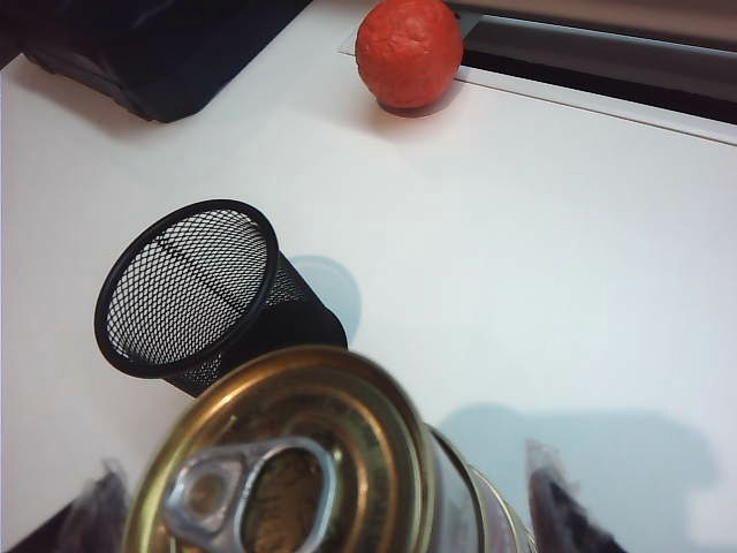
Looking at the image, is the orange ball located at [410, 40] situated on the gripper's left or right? right
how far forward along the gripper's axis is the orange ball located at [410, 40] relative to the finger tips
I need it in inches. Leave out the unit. 12
